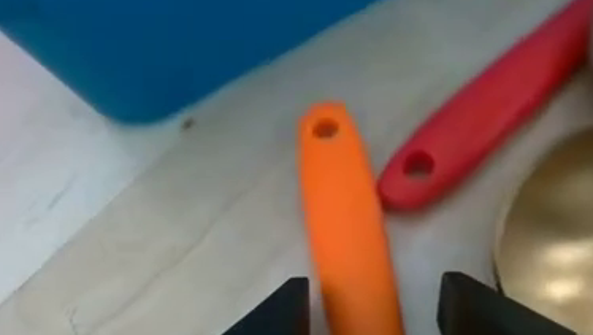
Tell me if the point at (53, 175) is beyond 30 cm from the camera. True or false?
False
Find which of the point at (333, 170) and the point at (336, 29) lies farther from the camera.
The point at (336, 29)
Tell me if the point at (411, 118) is nearer to the camera than 20 cm. True or false?
True
Pick the nearer of the point at (329, 307) and the point at (72, 137).
The point at (329, 307)
